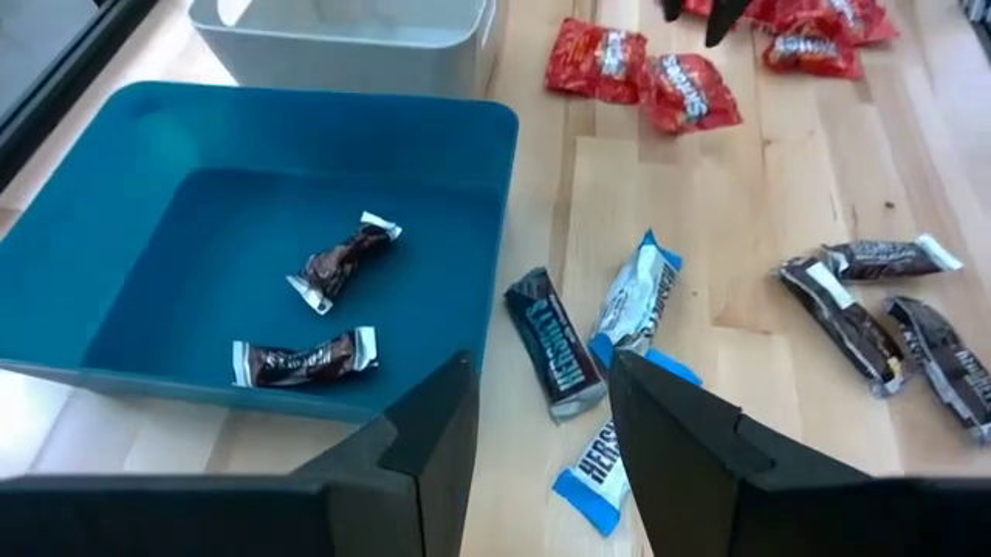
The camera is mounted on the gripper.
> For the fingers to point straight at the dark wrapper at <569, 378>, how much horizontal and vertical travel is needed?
right 2.6 cm, then down 8.1 cm
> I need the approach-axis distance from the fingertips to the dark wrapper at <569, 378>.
13.4 cm
